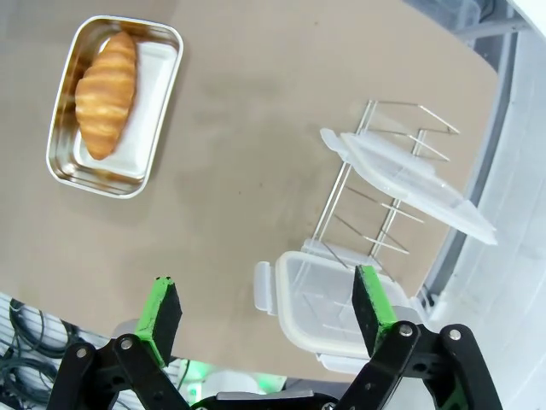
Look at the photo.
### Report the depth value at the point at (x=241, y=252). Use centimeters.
38 cm.

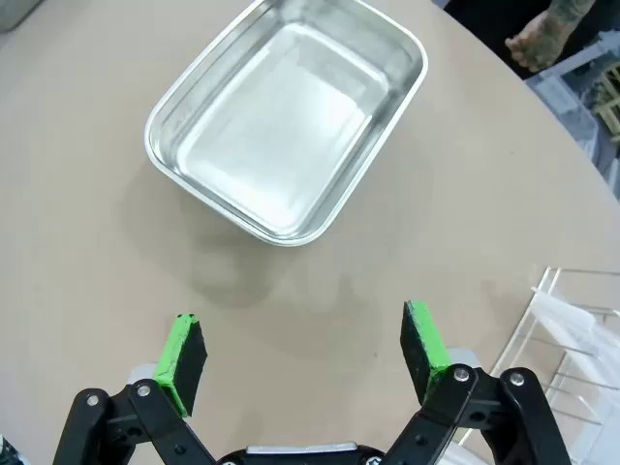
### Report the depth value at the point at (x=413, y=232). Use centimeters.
27 cm.

